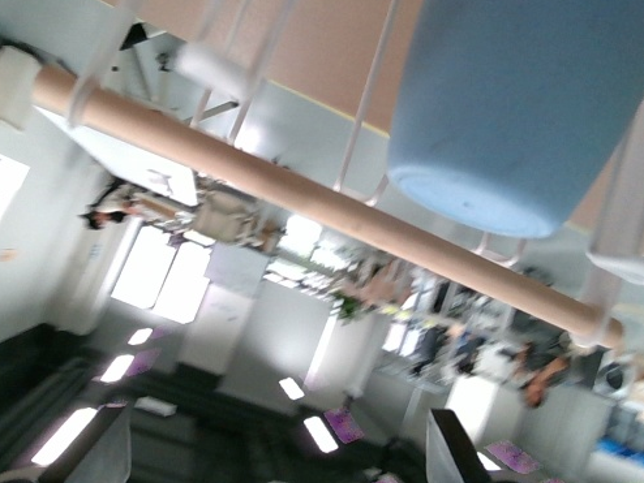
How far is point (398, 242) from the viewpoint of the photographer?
197mm

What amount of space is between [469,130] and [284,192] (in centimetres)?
7.1

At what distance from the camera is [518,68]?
0.137 metres

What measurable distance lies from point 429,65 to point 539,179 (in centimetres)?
4.7

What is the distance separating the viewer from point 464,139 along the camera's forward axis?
0.463 ft

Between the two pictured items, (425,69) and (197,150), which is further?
(197,150)

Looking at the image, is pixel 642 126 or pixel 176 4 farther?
pixel 176 4

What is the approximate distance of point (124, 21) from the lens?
0.168 meters

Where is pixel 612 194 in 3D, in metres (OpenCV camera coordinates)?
(0.112, -0.018, 0.195)

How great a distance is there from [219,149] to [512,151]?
9.7 centimetres

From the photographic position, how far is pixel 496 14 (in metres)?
0.140

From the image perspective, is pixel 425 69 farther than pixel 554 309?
No

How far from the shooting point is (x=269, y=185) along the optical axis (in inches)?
7.17

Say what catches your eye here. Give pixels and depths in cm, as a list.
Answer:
- rack [377,64]: 23.8 cm
- light-blue cup [542,64]: 13.5 cm
- pale wooden dowel [322,211]: 18.9 cm

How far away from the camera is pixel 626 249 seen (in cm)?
17.6

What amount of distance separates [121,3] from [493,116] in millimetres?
128

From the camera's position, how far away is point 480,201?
0.481ft

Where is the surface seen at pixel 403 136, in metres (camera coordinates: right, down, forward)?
(0.025, -0.033, 0.157)
